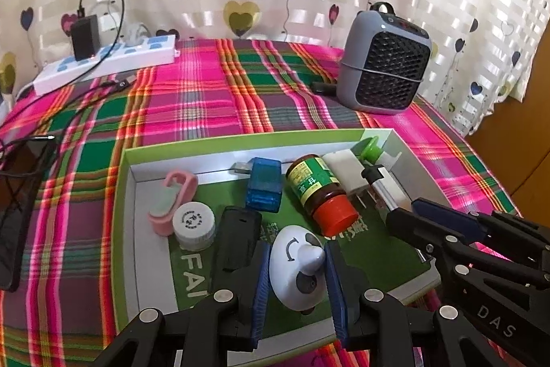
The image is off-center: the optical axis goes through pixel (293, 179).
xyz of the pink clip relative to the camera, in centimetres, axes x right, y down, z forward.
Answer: (-7.7, 1.0, 14.2)
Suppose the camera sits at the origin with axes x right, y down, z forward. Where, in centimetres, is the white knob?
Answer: (0.1, 4.0, 10.7)
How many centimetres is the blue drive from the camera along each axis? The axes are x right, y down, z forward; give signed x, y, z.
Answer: (-2.0, 0.0, 15.9)
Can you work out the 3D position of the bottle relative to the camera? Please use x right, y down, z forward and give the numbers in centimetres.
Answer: (1.7, 0.6, 16.4)
